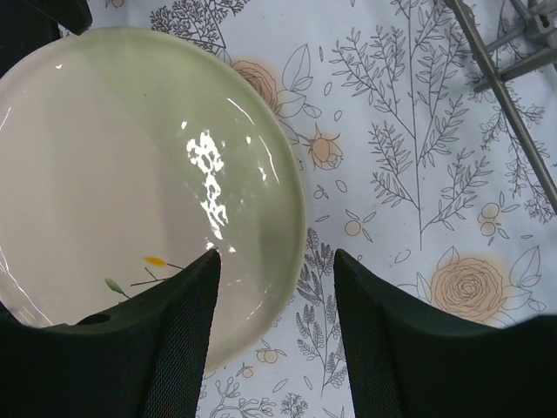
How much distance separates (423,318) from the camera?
0.075 metres

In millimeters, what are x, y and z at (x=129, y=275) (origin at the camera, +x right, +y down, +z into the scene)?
(-97, 41, 221)

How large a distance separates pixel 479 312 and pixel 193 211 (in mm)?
181

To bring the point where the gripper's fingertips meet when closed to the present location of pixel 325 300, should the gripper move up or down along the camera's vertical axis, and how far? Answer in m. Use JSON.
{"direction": "down", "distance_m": 0.034}

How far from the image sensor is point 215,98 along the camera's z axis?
0.196 metres

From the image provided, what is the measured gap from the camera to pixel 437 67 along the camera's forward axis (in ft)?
0.593

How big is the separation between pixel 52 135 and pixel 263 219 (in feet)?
0.452

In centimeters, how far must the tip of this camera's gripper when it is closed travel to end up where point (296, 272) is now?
5.7

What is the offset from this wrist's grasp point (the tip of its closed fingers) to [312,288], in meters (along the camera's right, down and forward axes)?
(0.022, 0.027, 0.060)

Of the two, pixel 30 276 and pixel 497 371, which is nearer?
pixel 497 371

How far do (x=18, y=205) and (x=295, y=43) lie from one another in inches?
7.73

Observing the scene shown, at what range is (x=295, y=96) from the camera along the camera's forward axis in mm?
191

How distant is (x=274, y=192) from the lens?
20.1 cm

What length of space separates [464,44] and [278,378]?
0.224m

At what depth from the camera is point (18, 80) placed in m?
0.193

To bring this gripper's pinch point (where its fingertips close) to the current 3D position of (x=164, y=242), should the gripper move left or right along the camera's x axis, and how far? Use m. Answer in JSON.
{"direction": "left", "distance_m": 0.071}

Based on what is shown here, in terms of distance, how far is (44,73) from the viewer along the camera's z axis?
7.65 inches

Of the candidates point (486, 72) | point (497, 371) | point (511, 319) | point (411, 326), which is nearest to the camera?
point (497, 371)

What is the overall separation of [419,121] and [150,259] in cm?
18.0

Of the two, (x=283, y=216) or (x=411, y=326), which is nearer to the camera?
(x=411, y=326)

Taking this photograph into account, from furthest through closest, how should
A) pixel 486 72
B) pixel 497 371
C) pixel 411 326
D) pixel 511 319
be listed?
pixel 511 319 → pixel 486 72 → pixel 411 326 → pixel 497 371

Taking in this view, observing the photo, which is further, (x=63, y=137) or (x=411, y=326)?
(x=63, y=137)

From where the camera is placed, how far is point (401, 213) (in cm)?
19.6

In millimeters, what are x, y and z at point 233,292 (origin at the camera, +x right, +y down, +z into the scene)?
(-28, 50, 215)

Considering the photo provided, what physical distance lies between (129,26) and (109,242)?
0.426 ft

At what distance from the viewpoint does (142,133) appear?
204 mm

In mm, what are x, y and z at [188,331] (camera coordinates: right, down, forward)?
(-25, 33, 96)
